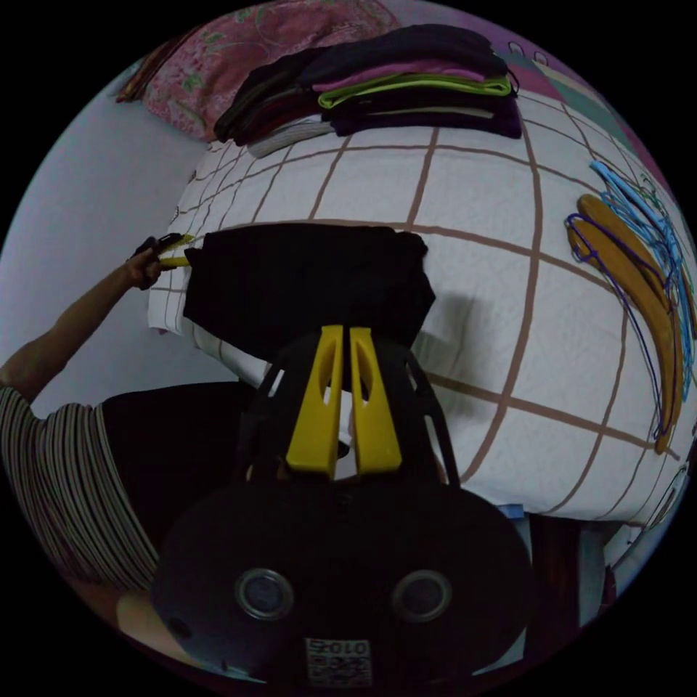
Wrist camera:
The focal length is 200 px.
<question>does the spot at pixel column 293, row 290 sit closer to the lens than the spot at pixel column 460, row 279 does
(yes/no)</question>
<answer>No.</answer>
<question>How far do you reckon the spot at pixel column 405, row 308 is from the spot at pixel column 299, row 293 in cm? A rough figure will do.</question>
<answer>25cm.</answer>
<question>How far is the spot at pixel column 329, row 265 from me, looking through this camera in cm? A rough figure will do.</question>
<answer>41cm.</answer>
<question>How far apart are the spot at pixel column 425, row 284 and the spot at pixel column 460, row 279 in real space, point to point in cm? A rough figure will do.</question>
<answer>7cm.</answer>
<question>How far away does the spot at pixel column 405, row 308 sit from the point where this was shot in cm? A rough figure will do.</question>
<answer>35cm.</answer>
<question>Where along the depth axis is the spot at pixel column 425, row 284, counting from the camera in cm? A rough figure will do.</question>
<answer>34cm.</answer>
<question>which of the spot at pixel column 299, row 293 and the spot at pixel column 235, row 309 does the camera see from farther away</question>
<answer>The spot at pixel column 235, row 309.</answer>
